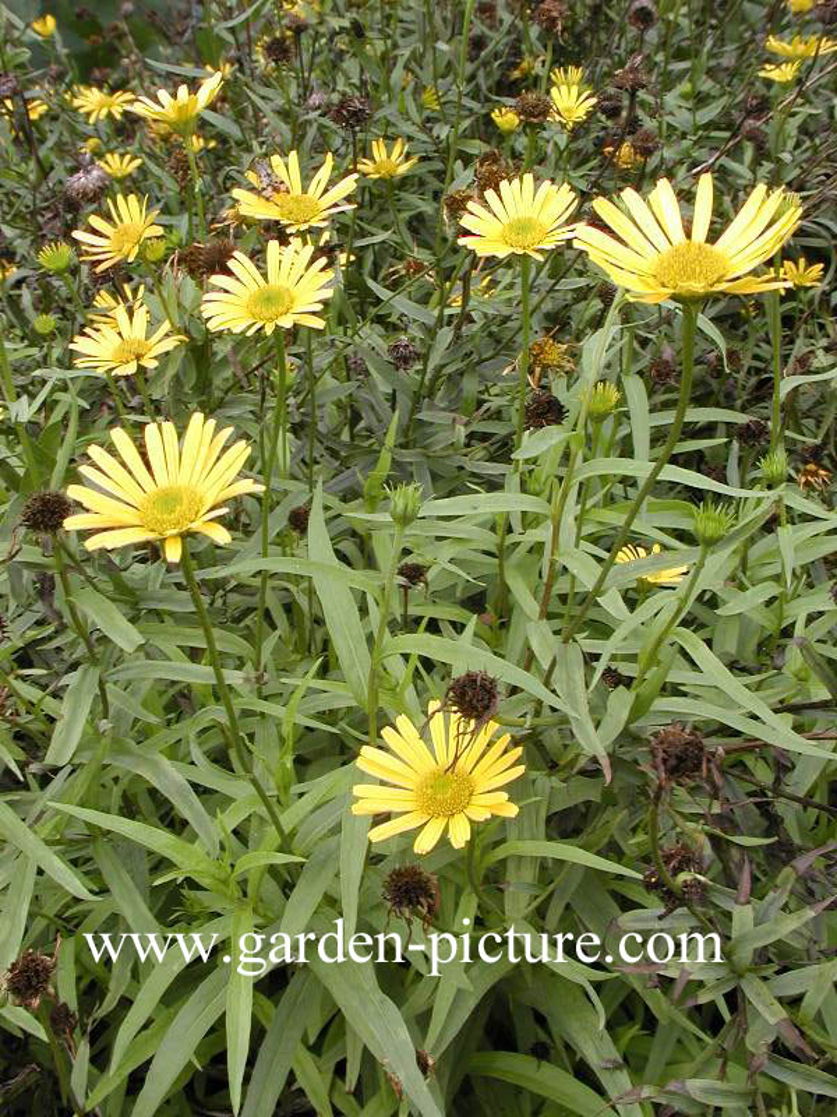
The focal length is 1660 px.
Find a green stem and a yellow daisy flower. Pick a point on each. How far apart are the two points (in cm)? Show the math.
Green stem: at (267, 500), depth ~ 45.3 cm
Yellow daisy flower: at (689, 257), depth ~ 38.0 cm
Offset across the image ~ 11.6 cm
Depth offset = 45.3 - 38.0 = 7.3 cm
Distance = sqrt(offset across the image**2 + depth offset**2) = sqrt(11.6**2 + 7.3**2) = 13.7 cm
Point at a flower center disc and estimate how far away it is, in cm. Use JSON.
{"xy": [691, 268], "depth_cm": 37.5}
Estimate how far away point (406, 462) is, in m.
0.549
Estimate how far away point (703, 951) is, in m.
0.395
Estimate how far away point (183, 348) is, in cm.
52.3
